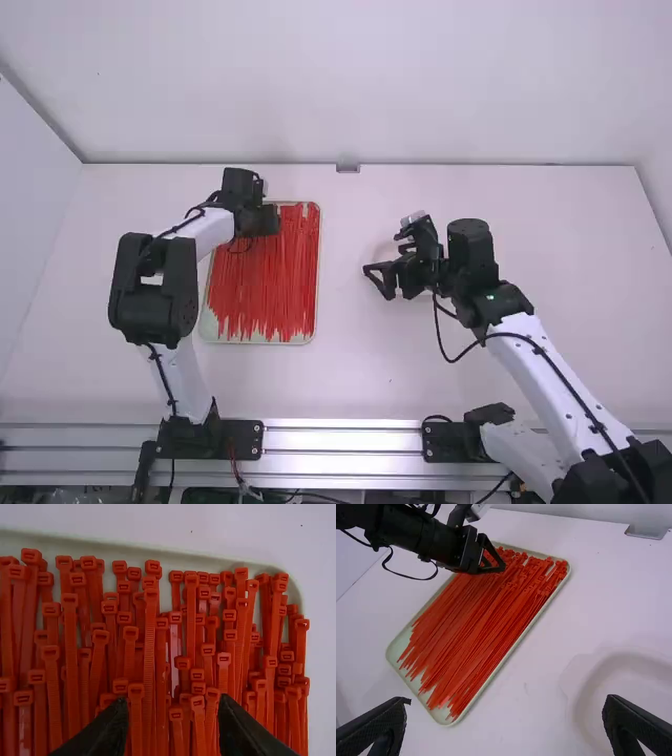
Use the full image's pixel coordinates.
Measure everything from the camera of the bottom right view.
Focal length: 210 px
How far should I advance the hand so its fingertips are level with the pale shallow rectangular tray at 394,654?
About 31.6 cm

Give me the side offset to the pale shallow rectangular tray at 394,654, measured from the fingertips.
Left 24.6 cm

